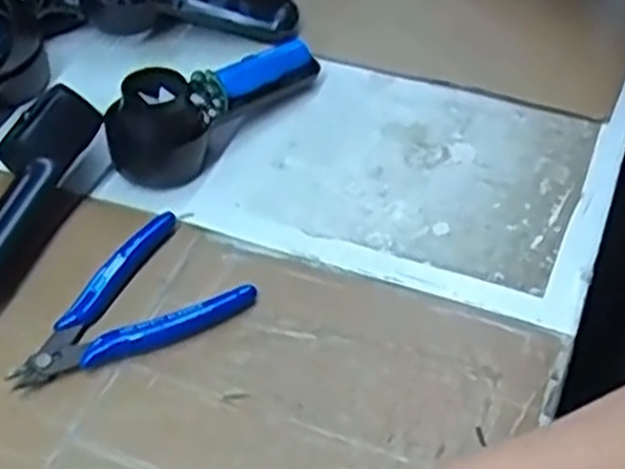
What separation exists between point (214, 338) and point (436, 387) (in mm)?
112

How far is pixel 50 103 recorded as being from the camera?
1.570ft

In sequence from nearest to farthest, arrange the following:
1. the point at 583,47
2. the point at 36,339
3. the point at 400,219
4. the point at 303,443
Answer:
the point at 303,443
the point at 36,339
the point at 400,219
the point at 583,47

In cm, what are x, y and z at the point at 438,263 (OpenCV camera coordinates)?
(6.7, 1.5, 45.1)

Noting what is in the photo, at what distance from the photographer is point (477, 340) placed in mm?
415

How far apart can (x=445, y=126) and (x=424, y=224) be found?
0.271 ft

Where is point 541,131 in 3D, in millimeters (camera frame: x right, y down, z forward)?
(139, -62, 516)

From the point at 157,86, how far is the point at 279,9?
14.6cm

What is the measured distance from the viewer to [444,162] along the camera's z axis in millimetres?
505

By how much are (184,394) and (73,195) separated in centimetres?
16.3

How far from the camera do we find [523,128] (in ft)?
1.707

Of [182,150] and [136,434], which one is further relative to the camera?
[182,150]

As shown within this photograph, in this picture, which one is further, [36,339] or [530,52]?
[530,52]

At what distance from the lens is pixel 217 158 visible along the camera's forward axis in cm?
52.4

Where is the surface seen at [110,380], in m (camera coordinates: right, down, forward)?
(-0.099, 0.071, 0.409)

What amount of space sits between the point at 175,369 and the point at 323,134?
0.618 ft

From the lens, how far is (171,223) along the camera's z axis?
470mm

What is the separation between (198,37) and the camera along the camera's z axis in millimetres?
593

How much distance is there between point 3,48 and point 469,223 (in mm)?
302

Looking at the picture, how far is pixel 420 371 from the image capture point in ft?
1.326

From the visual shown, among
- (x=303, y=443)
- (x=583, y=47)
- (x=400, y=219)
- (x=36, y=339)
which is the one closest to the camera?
(x=303, y=443)

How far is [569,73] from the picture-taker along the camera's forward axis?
598 mm

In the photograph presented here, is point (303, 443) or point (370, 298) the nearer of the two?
point (303, 443)
